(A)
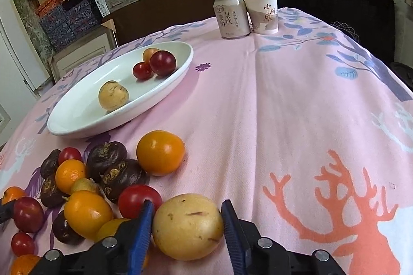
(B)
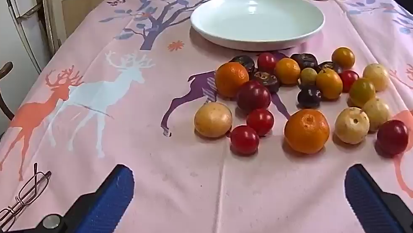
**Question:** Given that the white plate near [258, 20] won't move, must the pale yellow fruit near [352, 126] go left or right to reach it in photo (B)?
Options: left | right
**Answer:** left

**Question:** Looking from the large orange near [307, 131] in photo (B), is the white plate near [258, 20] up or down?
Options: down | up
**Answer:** up

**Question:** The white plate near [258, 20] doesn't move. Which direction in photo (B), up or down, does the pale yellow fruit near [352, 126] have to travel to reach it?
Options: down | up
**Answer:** up

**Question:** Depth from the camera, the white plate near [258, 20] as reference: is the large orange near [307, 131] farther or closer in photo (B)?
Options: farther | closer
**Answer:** closer

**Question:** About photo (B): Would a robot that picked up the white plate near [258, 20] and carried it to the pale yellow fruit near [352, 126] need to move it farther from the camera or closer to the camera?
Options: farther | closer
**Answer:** closer

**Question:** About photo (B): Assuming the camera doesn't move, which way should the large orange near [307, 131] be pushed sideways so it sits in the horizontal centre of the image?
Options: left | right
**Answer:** left

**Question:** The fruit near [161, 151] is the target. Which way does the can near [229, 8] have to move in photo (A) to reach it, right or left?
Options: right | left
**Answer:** left

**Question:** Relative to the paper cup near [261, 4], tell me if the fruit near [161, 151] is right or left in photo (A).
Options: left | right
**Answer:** left

